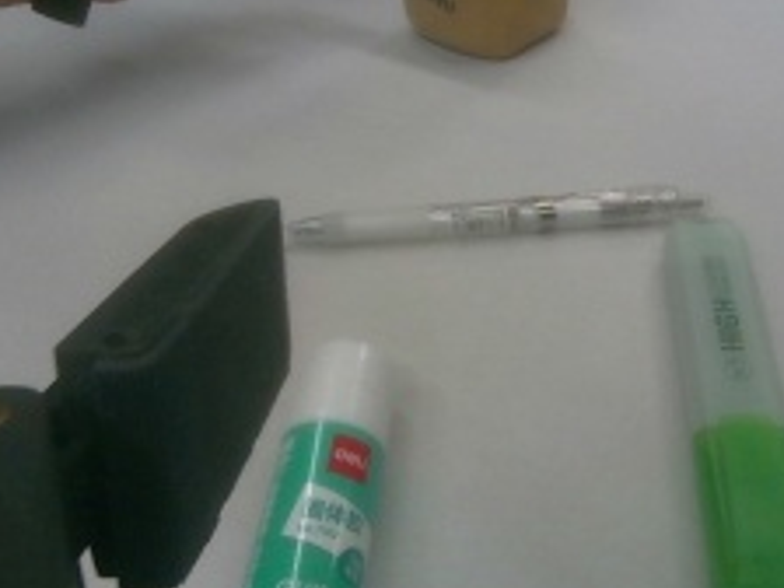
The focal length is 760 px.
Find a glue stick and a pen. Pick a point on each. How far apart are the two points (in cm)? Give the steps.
Glue stick: at (309, 558), depth: about 15.4 cm
Pen: at (628, 204), depth: about 26.9 cm
Gap across the image: about 11.2 cm
Depth gap = 26.9 - 15.4 = 11.5 cm
Distance = sqrt(gap across the image^2 + depth gap^2) = sqrt(11.2^2 + 11.5^2) = 16.1 cm
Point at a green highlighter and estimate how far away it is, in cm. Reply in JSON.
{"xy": [768, 565], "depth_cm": 15.4}
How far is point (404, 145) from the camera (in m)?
0.318
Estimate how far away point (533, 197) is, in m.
0.282
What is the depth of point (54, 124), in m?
0.358
